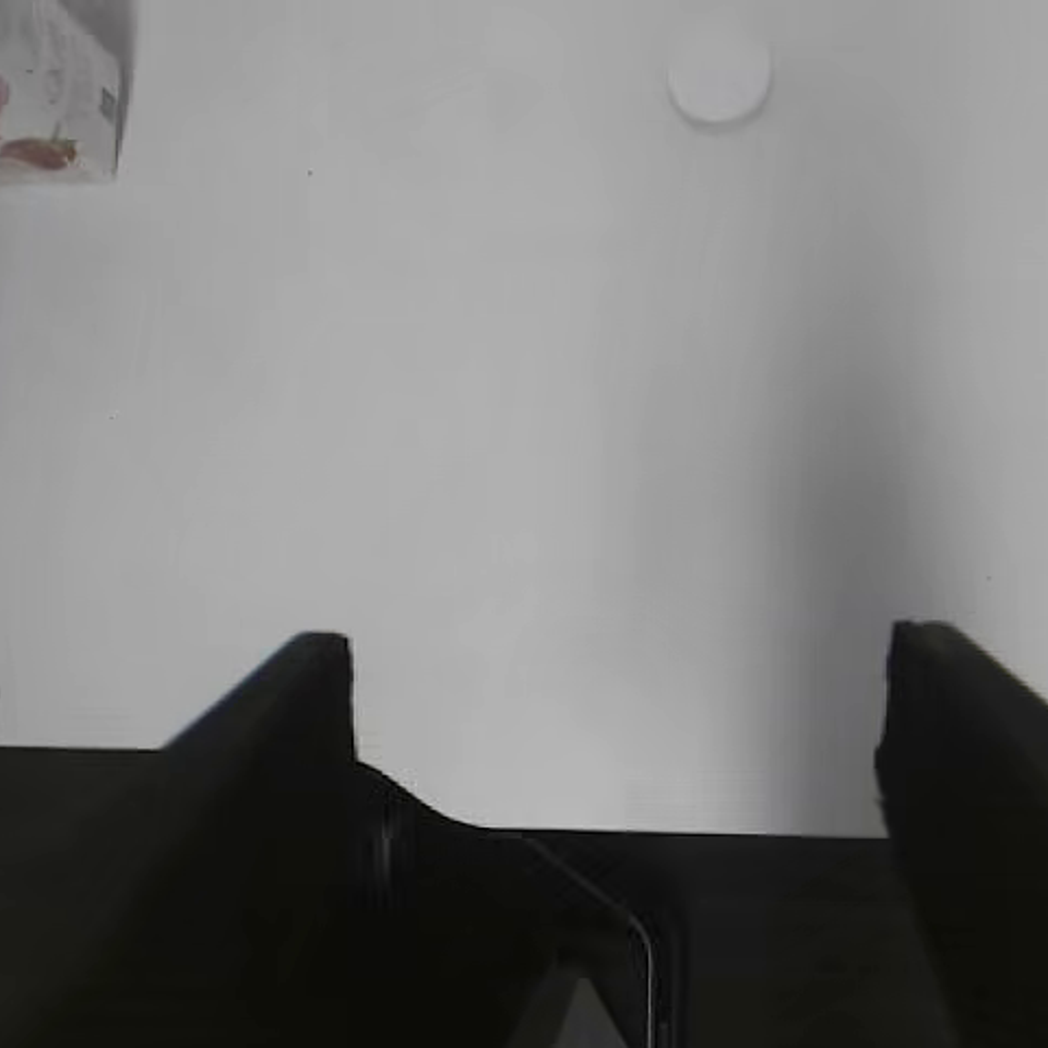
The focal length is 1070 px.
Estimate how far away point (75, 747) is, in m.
0.400
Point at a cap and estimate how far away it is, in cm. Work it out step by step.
Pixel: (721, 79)
Endpoints: (667, 73), (771, 73)
Size in pixels = 771 − 667 = 104 px
True size ≈ 3.9 cm
Distance from the camera = focal length × true size / size in pixels = 1070 × 3.9 / 104 = 40.1 cm
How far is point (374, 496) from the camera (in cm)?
40.0
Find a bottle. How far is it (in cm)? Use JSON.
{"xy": [27, 90], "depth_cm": 37.1}
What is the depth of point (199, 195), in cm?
41.6
